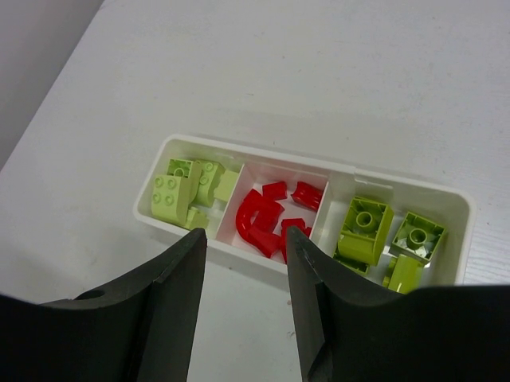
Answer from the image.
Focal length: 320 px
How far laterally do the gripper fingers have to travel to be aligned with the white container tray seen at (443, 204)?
149 millimeters right or so.
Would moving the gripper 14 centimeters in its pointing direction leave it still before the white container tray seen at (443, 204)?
no
